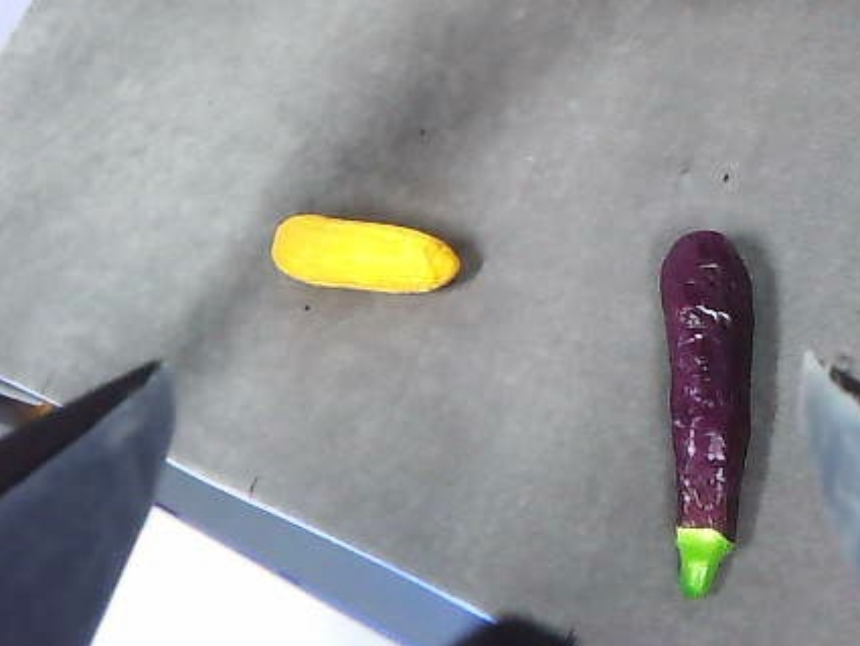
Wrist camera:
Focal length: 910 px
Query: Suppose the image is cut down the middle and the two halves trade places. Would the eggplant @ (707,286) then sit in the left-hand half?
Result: yes
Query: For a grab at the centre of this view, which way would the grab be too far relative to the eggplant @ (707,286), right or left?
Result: left
